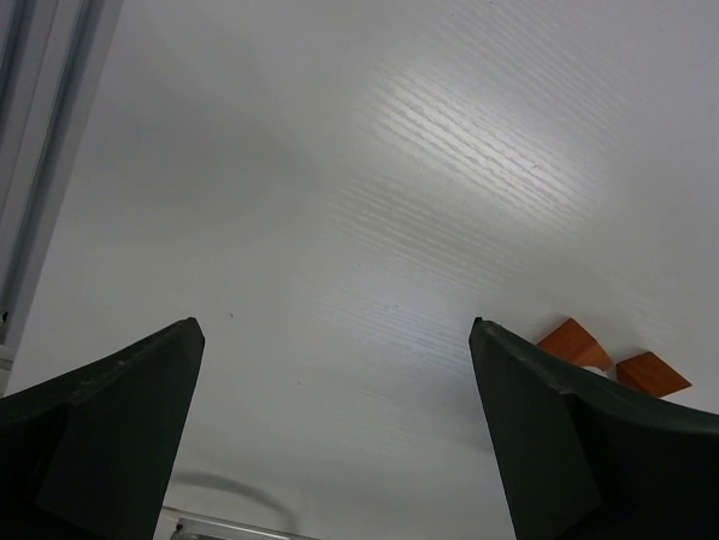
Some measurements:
<question>Check whether the spot at [541, 410] lies at a greater depth than the spot at [298, 448].</question>
<answer>No.</answer>
<question>Tell which is farther away: the spot at [707, 436] or the spot at [82, 111].</question>
<answer>The spot at [82, 111], by depth.</answer>
<question>Please estimate how far the spot at [375, 245] lies from the spot at [707, 436]. [millimeters]</question>
<answer>Looks like 242 mm.</answer>
<question>Find the real distance, not the image one, between the spot at [541, 410] and the spot at [298, 448]. [millimeters]</question>
<answer>Somewhere around 289 mm.</answer>
<question>By how much does the camera's distance to the spot at [375, 245] exceed its distance to the spot at [119, 7], in millimeters?</question>
<answer>by 71 mm</answer>
<question>Determine whether the spot at [473, 134] is positioned at a distance of less than 200 mm from the camera.</question>
<answer>No.</answer>
<question>how far is it the spot at [82, 111] to the spot at [473, 134]
[millimeters]</question>
<answer>I get 207 mm.</answer>
